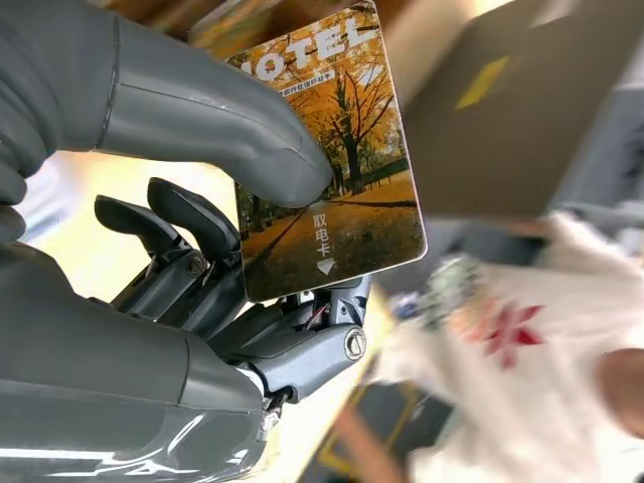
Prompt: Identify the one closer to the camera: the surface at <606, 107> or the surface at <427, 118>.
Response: The surface at <606, 107> is closest.

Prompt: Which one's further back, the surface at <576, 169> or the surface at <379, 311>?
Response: I think the surface at <379, 311>.

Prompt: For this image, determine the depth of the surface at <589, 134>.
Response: The surface at <589, 134> sits about 0.299 metres away.

